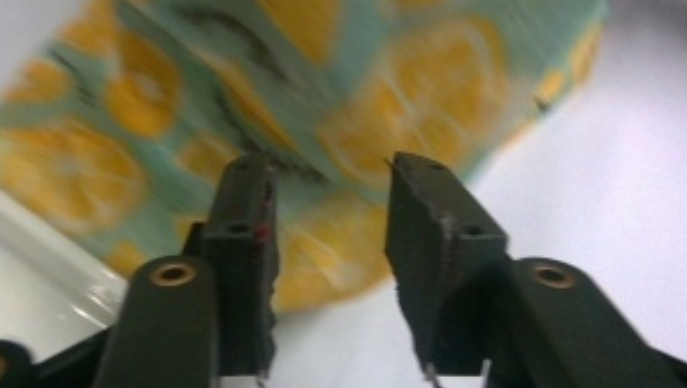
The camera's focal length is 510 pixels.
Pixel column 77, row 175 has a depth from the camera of 15.7 centimeters.
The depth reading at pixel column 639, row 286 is 21.4 centimeters.
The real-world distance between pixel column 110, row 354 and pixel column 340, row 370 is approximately 12.4 centimeters.
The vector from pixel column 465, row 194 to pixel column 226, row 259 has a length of 4.3 centimeters.
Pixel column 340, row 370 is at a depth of 17.0 centimeters.
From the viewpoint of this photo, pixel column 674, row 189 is 24.7 centimeters away.
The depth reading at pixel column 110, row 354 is 5.5 centimeters.
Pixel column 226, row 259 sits 7.5 centimeters from the camera.
